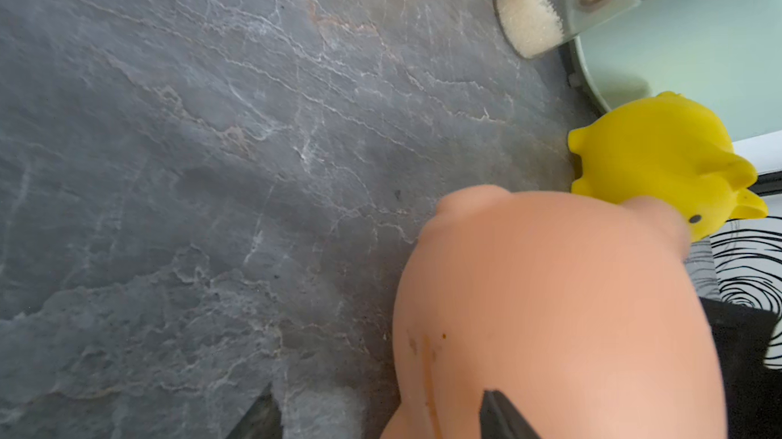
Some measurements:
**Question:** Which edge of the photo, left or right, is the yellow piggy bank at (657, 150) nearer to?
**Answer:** right

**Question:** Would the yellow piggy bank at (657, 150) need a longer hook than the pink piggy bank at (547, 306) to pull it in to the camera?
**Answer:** yes

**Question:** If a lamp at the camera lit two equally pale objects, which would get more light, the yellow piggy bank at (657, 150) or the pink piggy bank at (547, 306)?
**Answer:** the pink piggy bank

